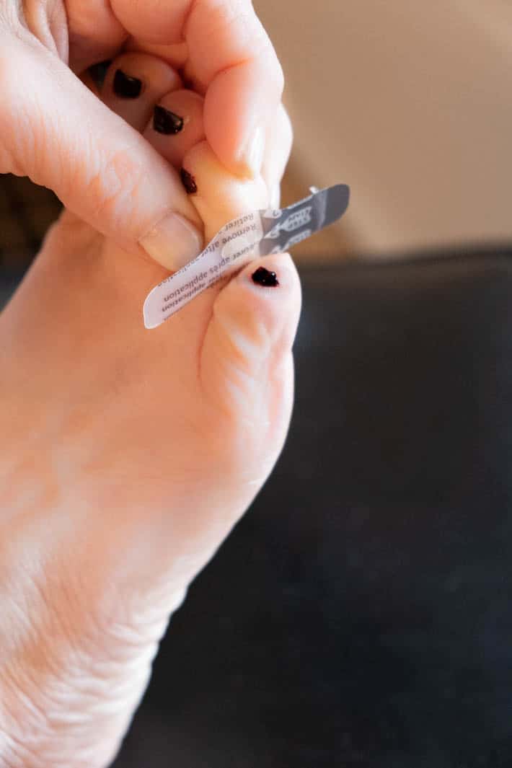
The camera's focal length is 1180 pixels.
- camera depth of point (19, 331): 0.334 meters
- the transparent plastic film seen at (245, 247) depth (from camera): 0.280 meters
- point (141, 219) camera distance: 0.273 meters
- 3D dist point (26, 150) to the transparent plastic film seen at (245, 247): 0.055 meters
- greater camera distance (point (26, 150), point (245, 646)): Point (245, 646)
